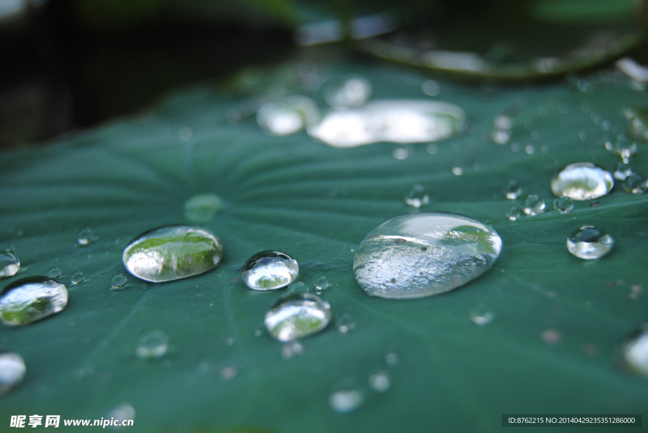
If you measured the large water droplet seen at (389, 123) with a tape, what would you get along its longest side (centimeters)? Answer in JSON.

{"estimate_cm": 3.1}

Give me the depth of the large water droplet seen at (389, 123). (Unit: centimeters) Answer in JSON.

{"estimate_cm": 11.6}

